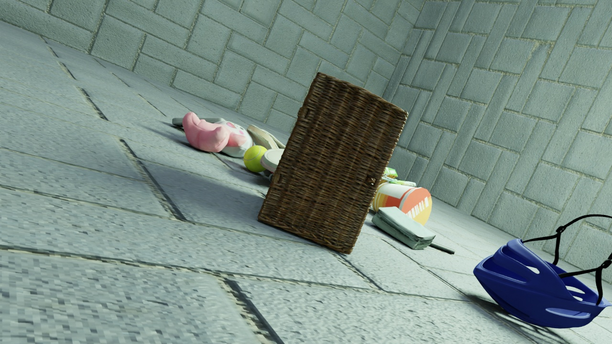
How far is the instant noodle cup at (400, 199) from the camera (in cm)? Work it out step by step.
Edge pixels: (375, 193), (431, 209)
True size: about 16.1 cm
Apparent size = sqrt((431 - 375)^2 + (209 - 193)^2) = 58 px
Focal length: about 440 px
Distance from the camera = focal length * true size / apparent size = 440 * 16.1 / 58 = 122.1 cm
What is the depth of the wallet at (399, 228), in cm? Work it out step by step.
Edge pixels: (377, 210), (429, 245)
True size: about 14.6 cm
Apparent size = sqrt((429 - 377)^2 + (245 - 210)^2) = 63 px
Distance from the camera = focal length * true size / apparent size = 440 * 14.6 / 63 = 102.0 cm
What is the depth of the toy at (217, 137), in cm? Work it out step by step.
Edge pixels: (182, 125), (253, 142)
True size: about 18.5 cm
Apparent size = sqrt((253 - 182)^2 + (142 - 125)^2) = 73 px
Distance from the camera = focal length * true size / apparent size = 440 * 18.5 / 73 = 111.5 cm
